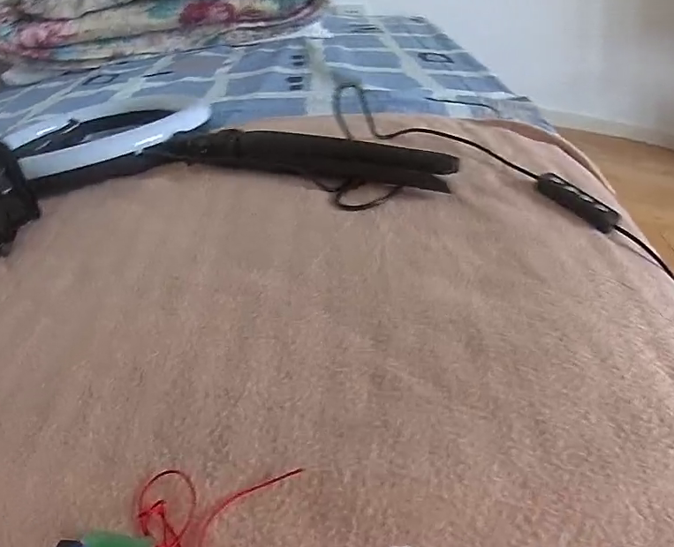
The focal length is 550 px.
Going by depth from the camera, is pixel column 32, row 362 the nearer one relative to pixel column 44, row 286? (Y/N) Y
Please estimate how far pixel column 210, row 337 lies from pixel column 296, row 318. Estimated: 4.3cm.
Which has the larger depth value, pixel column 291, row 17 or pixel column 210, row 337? It would be pixel column 291, row 17.
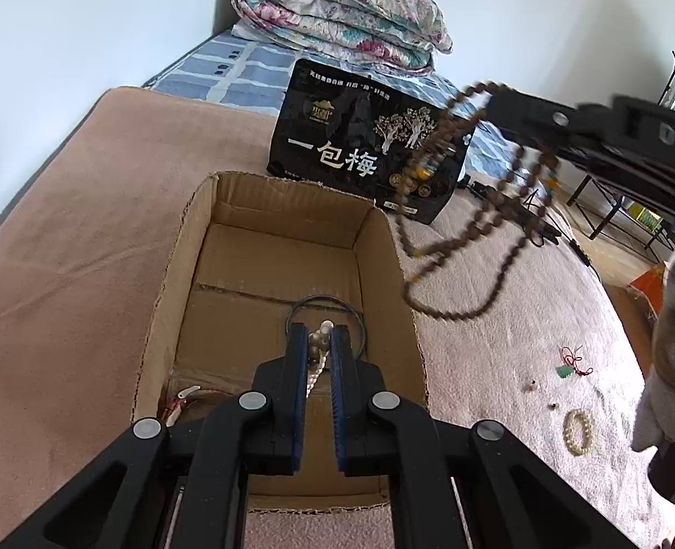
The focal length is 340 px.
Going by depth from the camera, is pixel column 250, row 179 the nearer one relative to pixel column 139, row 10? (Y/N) Y
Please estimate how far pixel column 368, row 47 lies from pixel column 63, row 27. Estimated: 95.9cm.
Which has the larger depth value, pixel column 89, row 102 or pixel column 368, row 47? It would be pixel column 368, row 47.
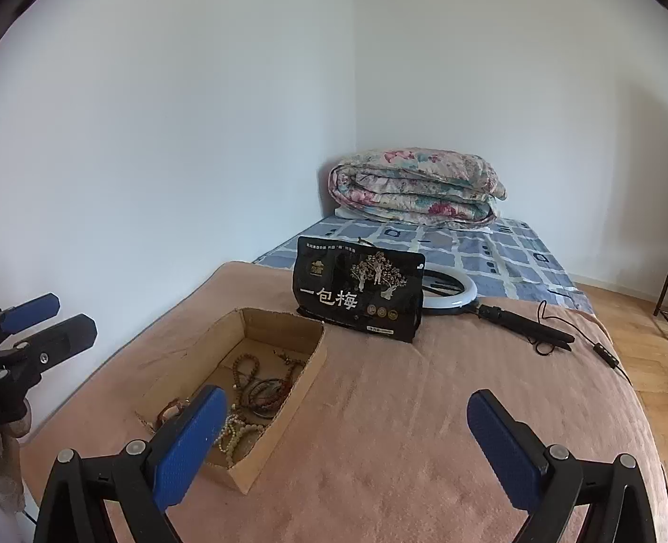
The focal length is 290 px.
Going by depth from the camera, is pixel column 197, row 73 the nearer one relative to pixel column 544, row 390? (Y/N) N
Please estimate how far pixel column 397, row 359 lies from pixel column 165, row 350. Estimated: 41.2cm.
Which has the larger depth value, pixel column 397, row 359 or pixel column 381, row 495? It would be pixel column 397, row 359.
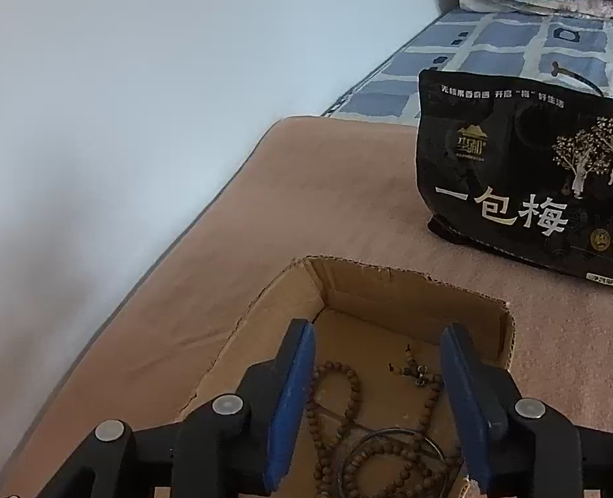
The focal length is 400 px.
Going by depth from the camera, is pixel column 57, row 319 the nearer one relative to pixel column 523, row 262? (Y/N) N
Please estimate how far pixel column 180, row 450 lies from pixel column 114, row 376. Estimated: 35.9cm.
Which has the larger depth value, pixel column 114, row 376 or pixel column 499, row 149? It would be pixel column 114, row 376.
